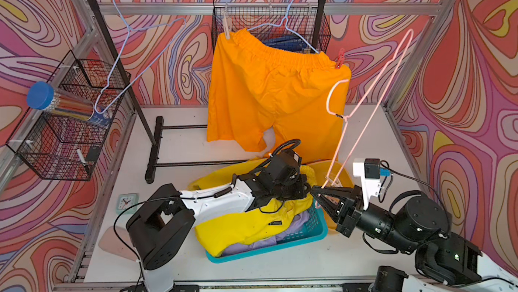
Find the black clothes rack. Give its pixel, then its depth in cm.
(157, 163), 104.3 cm
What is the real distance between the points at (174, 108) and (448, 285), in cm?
112.0
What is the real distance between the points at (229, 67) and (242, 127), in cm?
27.8
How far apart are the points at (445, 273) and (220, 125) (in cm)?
77.5
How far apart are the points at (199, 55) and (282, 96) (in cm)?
43.6
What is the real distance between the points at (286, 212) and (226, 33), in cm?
53.7
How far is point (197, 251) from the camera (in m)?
0.734
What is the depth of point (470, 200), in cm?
82.0
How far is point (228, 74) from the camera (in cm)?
85.4
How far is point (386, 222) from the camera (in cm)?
49.7
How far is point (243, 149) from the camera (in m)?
1.079
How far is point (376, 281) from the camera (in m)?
0.683
